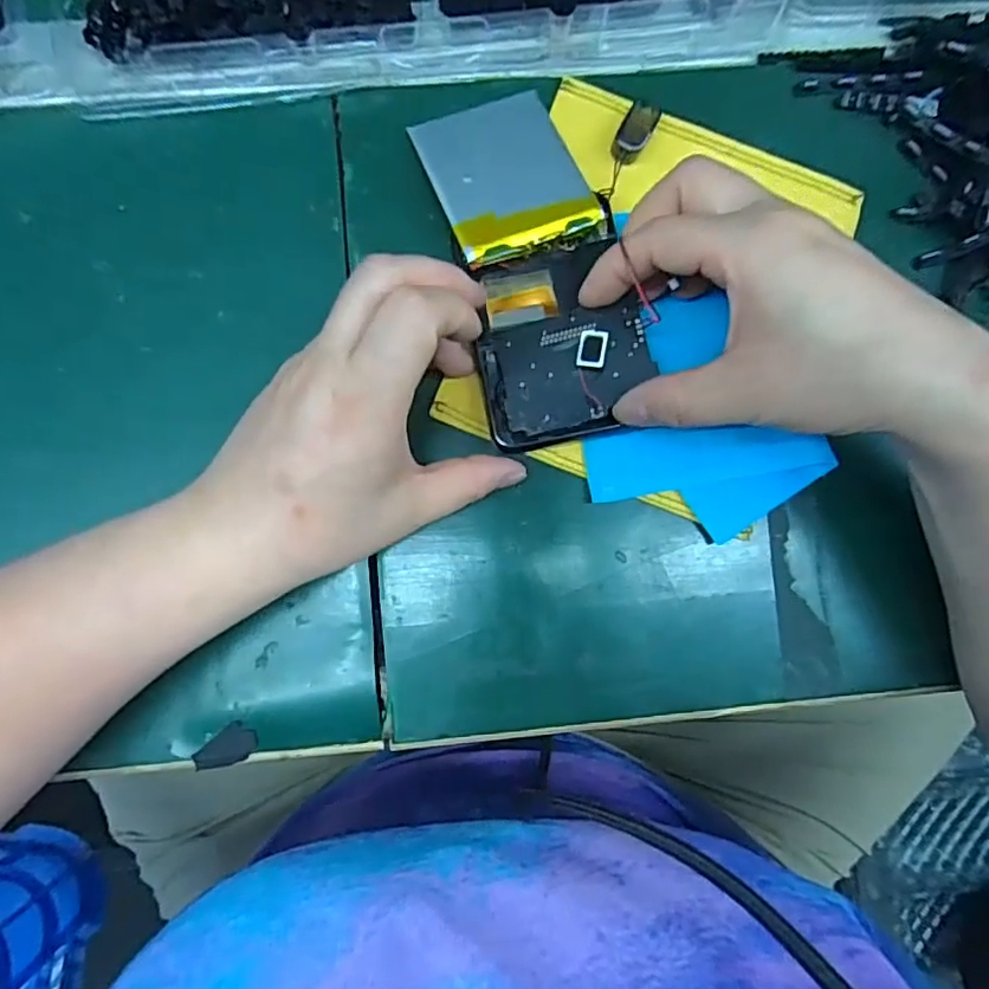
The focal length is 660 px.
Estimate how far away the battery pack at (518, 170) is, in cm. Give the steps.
Opposite edges: (474, 107), (537, 248)
Actual span: about 6.8 cm
Span in the image = sqrt((537 - 474)^2 + (248 - 107)^2) = 154 px
Depth = focal length * actual span / span in the image = 660 * 6.8 / 154 = 29.1 cm
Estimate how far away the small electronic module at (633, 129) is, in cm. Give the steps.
Opposite edges: (651, 105), (619, 163)
Actual span: about 3.0 cm
Span in the image = sqrt((651 - 619)^2 + (163 - 105)^2) = 66 px
Depth = focal length * actual span / span in the image = 660 * 3.0 / 66 = 30.0 cm
